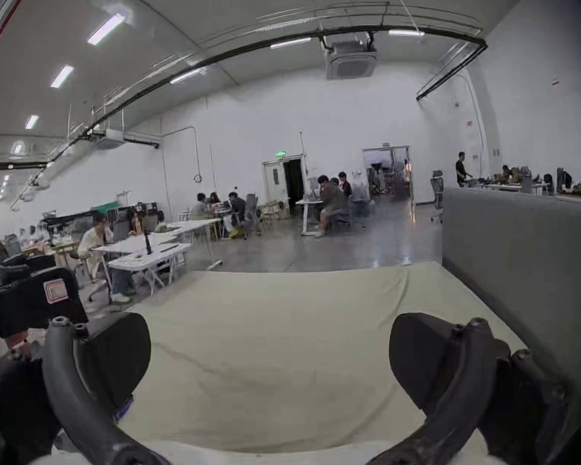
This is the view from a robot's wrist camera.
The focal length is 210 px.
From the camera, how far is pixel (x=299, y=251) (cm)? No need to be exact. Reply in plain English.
The depth of pixel (x=299, y=251) is 372 centimetres.
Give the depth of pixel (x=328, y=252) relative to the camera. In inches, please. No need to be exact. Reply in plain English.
Pixel (x=328, y=252) sits 136 inches from the camera.
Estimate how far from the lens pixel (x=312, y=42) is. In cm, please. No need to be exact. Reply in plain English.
Pixel (x=312, y=42) appears at a camera distance of 444 centimetres.
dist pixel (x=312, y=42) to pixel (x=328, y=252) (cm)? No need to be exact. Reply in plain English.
Between pixel (x=312, y=42) and pixel (x=328, y=252), the distance is 577 centimetres.
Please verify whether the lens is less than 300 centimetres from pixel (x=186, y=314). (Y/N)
Y
